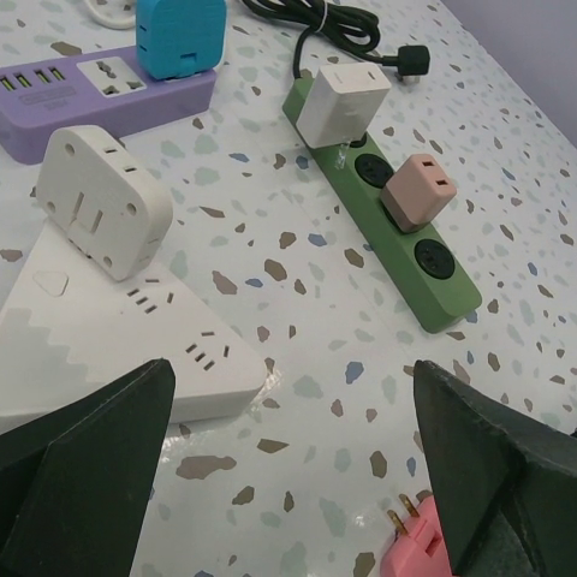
<question>Is the green power strip located at column 439, row 291 on the left or right of the gripper as seen in the photo?
[A] right
[B] left</question>
<answer>[A] right</answer>
<question>How big is the gap between the gripper tips and the pale pink adapter located at column 418, row 553?
[A] 0.335 metres
[B] 0.238 metres
[C] 0.170 metres
[D] 0.471 metres</question>
<answer>[C] 0.170 metres</answer>
<question>Is the purple power strip located at column 28, row 101 left or right of the gripper, and by how much?
[A] 0.163 metres left
[B] 0.163 metres right</question>
<answer>[A] 0.163 metres left</answer>
<question>Is the separation between the white plug located at column 111, row 207 and the tool tip below 0.054 metres?
[A] Yes
[B] No</question>
<answer>[B] No</answer>
<question>Forward gap along the gripper's axis between gripper tips and the green power strip located at column 439, row 291?
[A] 0.151 metres
[B] 0.272 metres
[C] 0.083 metres
[D] 0.490 metres</question>
<answer>[A] 0.151 metres</answer>
<question>How far must the jaws travel forward to reach the level of the purple power strip located at column 28, row 101?
[A] 0.073 metres
[B] 0.118 metres
[C] 0.189 metres</question>
<answer>[C] 0.189 metres</answer>
